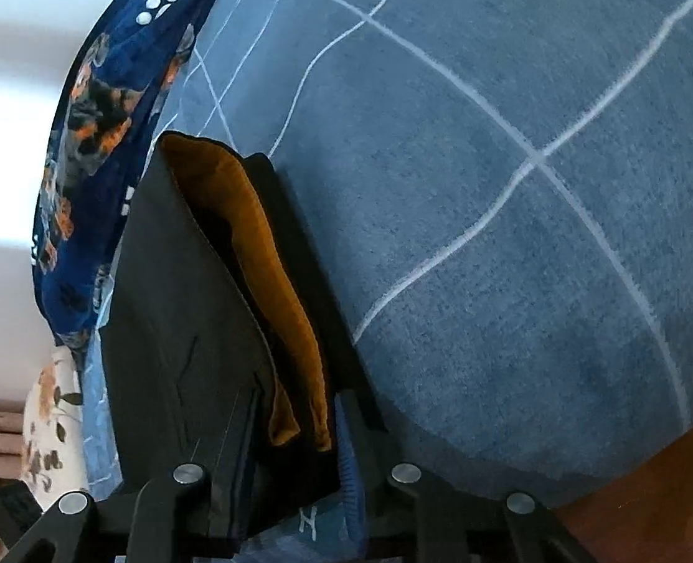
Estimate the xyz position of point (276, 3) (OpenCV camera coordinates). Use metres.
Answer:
(-0.047, -0.220, 0.240)

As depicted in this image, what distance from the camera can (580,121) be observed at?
0.289ft

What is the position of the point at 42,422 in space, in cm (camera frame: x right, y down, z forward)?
(-79.7, 37.1, 72.6)

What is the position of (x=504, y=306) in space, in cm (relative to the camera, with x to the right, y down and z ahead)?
(4.5, 0.7, 10.3)

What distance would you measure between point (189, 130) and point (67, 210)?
0.308 m

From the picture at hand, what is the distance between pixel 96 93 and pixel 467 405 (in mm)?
547

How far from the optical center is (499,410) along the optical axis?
0.324 ft

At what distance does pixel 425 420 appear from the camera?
0.115m

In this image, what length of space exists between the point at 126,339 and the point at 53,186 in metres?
0.450

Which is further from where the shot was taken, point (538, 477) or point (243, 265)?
point (243, 265)

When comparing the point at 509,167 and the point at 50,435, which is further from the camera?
the point at 50,435

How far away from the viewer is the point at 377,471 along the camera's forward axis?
0.260ft

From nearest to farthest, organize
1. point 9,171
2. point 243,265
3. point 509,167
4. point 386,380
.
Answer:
1. point 509,167
2. point 386,380
3. point 243,265
4. point 9,171

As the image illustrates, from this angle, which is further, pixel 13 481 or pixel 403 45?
pixel 13 481

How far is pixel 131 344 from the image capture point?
0.838 feet

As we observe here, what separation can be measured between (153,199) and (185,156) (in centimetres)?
2.7

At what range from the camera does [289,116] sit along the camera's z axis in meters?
0.196

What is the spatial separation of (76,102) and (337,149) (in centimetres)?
47.7

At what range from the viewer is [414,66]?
136 millimetres

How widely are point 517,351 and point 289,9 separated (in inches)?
10.18

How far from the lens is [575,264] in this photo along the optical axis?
0.088 meters

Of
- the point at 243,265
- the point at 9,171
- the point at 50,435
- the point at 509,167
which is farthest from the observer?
the point at 50,435

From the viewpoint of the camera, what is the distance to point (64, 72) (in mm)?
443
